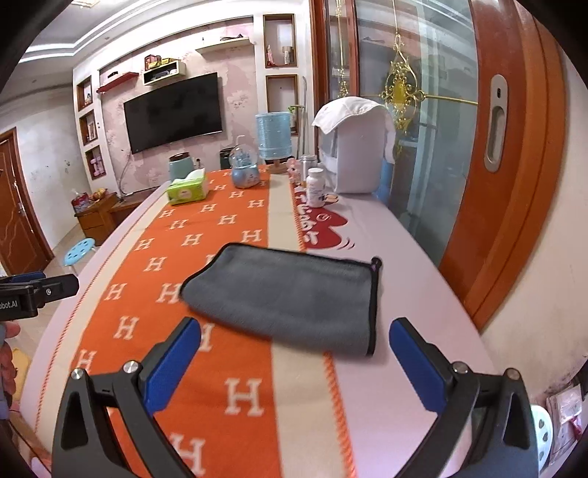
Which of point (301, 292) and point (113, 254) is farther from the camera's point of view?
point (113, 254)

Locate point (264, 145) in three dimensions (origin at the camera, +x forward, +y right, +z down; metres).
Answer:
(0.791, -0.116, -0.412)

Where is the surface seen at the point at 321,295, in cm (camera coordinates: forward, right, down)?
(34.0, 4.0, 6.5)

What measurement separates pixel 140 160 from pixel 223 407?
2677 millimetres

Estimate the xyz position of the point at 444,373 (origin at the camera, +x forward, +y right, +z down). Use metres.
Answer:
(0.062, 0.057, 0.045)

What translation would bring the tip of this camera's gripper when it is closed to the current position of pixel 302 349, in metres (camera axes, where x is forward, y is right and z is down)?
(0.147, 0.008, 0.090)

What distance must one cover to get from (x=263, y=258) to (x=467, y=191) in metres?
0.406

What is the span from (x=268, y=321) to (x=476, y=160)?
43.1 centimetres

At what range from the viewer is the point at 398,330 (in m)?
0.101

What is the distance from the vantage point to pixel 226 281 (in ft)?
1.190

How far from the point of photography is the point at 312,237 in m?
0.492

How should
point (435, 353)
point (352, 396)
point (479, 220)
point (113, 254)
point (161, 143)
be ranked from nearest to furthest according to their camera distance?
point (435, 353)
point (352, 396)
point (479, 220)
point (113, 254)
point (161, 143)

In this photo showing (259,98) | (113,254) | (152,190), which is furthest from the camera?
(152,190)

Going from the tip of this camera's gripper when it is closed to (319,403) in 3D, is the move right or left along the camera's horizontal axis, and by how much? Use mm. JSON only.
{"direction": "right", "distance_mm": 27}

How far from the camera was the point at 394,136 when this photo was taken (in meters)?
0.523

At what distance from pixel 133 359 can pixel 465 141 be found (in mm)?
682

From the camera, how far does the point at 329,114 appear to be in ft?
1.765

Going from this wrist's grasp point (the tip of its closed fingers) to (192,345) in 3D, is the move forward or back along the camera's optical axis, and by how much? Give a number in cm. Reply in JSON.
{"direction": "back", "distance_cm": 2.8}

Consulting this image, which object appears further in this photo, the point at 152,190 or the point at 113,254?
the point at 152,190

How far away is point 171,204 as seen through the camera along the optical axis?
68.8 cm

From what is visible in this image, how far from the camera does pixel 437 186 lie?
43.4 centimetres

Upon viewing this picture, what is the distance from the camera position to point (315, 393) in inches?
8.89

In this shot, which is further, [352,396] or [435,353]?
[352,396]

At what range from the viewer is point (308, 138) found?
77.31 inches

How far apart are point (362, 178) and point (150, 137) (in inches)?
90.32

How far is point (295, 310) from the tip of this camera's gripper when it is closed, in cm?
19.1

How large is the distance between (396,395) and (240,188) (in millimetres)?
743
